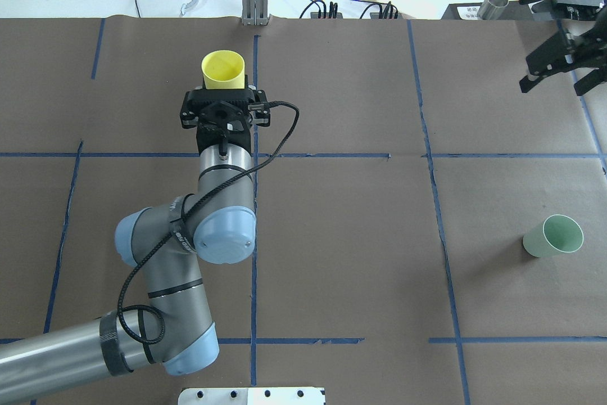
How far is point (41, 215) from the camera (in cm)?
84.2
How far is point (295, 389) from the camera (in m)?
0.712
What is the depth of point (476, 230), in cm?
83.6
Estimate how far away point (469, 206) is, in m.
0.858
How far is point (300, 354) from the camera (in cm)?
74.7
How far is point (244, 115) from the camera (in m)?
0.509
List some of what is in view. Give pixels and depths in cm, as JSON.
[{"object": "small metal cup", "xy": [489, 9], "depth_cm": 107.4}, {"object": "aluminium frame post", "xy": [254, 12], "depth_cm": 99.3}]
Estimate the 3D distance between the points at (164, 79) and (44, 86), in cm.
29.0
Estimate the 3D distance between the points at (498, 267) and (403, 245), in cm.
19.6
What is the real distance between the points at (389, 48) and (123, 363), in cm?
93.8
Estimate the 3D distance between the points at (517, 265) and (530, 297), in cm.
6.5
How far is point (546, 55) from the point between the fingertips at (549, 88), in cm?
10.2
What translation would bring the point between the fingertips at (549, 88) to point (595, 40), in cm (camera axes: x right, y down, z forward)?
-2.1, -2.8, -10.6
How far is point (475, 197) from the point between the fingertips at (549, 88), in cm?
32.0
